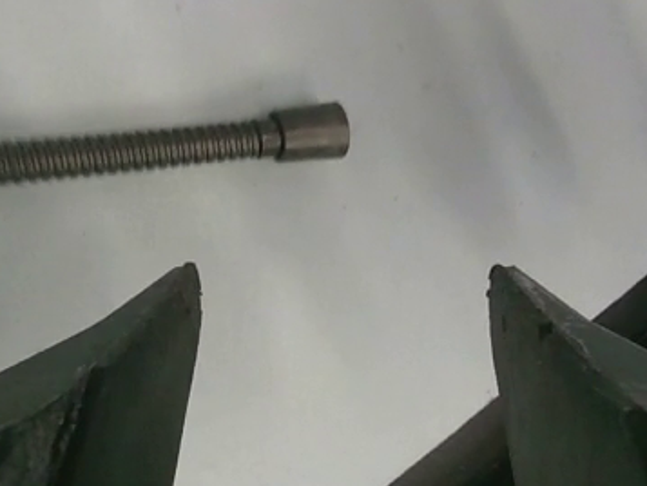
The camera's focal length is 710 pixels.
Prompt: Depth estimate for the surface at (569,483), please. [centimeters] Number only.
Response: 9.3

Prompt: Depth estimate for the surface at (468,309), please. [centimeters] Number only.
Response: 30.5

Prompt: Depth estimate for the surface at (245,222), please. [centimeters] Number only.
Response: 26.2

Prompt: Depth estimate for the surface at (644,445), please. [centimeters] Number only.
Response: 6.9

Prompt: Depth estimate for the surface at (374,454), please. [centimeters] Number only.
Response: 28.5

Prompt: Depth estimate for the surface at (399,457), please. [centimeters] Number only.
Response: 29.1

